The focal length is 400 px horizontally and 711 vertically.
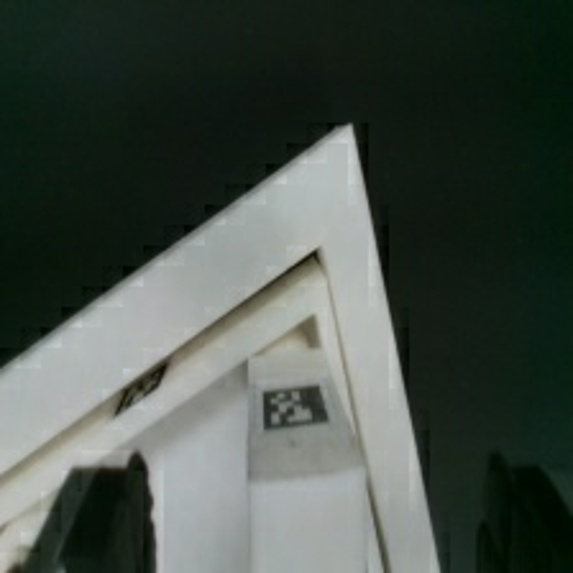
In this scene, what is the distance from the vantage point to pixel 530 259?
199mm

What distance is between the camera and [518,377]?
20.5cm

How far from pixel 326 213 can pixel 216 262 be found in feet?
0.146

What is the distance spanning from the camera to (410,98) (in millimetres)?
185

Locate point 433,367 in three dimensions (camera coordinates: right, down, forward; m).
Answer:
(0.071, 0.024, 0.200)

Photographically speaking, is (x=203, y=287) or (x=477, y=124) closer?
(x=203, y=287)

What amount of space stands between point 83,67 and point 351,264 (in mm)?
123

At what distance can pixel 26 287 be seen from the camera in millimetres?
179

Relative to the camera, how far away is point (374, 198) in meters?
0.189

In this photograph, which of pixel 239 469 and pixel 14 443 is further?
pixel 239 469

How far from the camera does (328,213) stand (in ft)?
0.526

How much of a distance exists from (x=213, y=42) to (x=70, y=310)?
0.093 m

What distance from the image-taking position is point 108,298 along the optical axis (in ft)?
0.513

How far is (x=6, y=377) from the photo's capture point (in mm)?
157

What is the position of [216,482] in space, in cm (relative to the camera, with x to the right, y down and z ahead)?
(-3.6, 5.4, 19.4)

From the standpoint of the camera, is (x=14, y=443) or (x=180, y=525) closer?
(x=14, y=443)

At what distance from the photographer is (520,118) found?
19.1 cm

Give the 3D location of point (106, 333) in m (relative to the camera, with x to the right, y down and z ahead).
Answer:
(-0.072, 0.011, 0.157)

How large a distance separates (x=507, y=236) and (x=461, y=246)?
0.91 inches

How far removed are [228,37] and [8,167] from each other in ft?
0.326

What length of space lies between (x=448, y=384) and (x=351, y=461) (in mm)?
109
